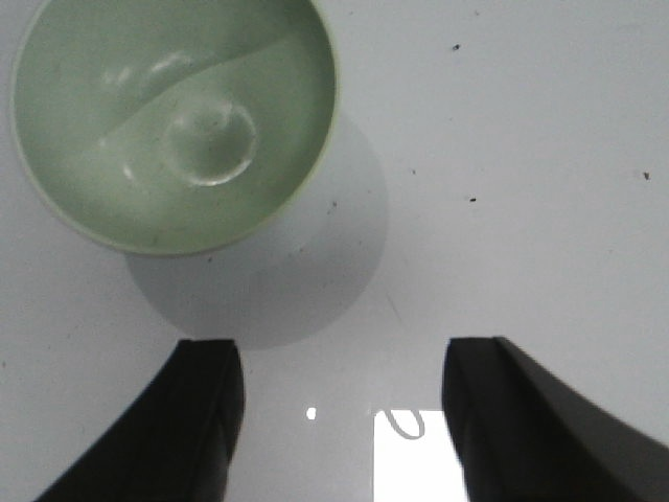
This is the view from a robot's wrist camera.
Q: How far is the spot at pixel [237, 361] from where the picture was taken? Use a full sentence.
A: The spot at pixel [237, 361] sits 4.3 inches from the camera.
Q: Find the distance between the spot at pixel [529, 190] and the camera. Use a full sentence.
A: Measured from the camera, the spot at pixel [529, 190] is 10.5 inches away.
Q: Range to the spot at pixel [574, 255]? Use a full sentence.
A: Relative to the camera, the spot at pixel [574, 255] sits at a depth of 10.3 inches.
Q: Are the camera and the spot at pixel [199, 166] separated by more than 24 inches?
A: no
Q: is the camera less than 4 inches away from the spot at pixel [317, 131]
A: no
Q: Measure the spot at pixel [237, 361] to the spot at pixel [410, 256], straight line. Use a full sentence.
A: The straight-line distance between the spot at pixel [237, 361] and the spot at pixel [410, 256] is 6.5 inches.
Q: Looking at this photo, what's the depth of the spot at pixel [410, 256]? Use a full sentence.
A: The distance from the camera to the spot at pixel [410, 256] is 10.3 inches.
